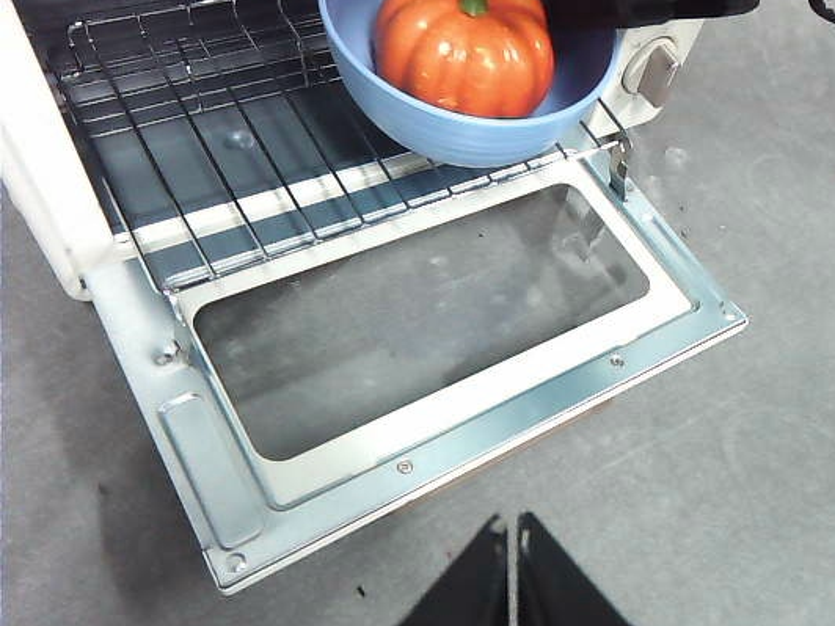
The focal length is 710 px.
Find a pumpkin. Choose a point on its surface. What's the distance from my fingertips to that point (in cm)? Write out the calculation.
Where the fingertips would meet: at (519, 536), depth ≈ 12.3 cm
Pumpkin: at (465, 49), depth ≈ 29.8 cm
Forward = object depth − fingertip depth = 29.8 − 12.3 = 17.5 cm
Right of the fingertips ≈ -2.1 cm
Down from the fingertips ≈ -16.1 cm
Total distance = √(forward² + right² + down²) = √(17.5² + (-2.1)² + (-16.1)²) = 23.9 cm
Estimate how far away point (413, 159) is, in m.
0.398
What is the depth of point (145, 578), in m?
0.307
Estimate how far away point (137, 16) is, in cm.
40.2
